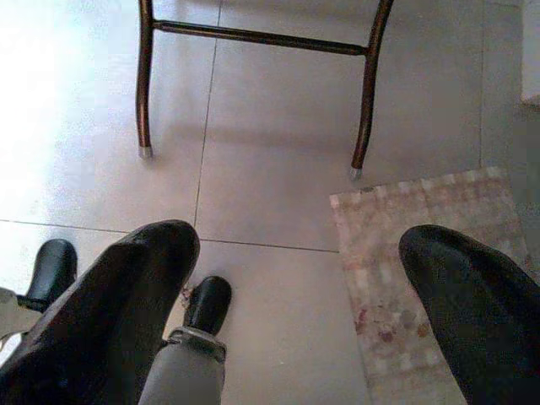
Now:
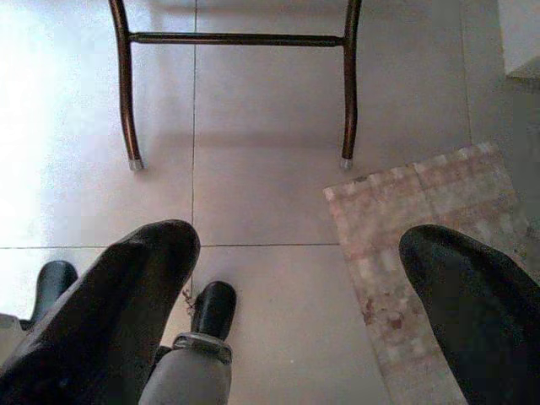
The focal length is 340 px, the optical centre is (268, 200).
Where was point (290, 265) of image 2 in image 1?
[289, 268]
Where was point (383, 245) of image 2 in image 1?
[382, 258]
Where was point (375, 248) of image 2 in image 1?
[374, 260]
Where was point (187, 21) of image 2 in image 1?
[211, 13]
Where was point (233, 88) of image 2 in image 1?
[250, 85]
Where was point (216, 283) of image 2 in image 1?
[213, 278]
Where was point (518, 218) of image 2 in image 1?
[518, 246]
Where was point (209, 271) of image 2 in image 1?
[208, 266]
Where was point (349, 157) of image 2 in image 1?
[359, 167]
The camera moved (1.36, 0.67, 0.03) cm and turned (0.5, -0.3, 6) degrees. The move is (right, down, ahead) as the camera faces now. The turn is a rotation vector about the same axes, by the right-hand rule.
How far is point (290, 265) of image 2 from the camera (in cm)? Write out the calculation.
In image 1: (289, 268)
Lens distortion: small
Without the rotation = (289, 268) rotated by (-0.5, 0.3, -6) degrees = (298, 268)
Parallax in x = 298 − 290 = 8 px, too small to triangulate
Estimated depth ≈ 64.0 cm
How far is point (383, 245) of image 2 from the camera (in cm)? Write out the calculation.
In image 1: (382, 258)
Lens distortion: small
Without the rotation = (382, 258) rotated by (-0.5, 0.3, -6) degrees = (390, 249)
Parallax in x = 390 − 383 = 7 px, too small to triangulate
Estimated depth ≈ 65.4 cm
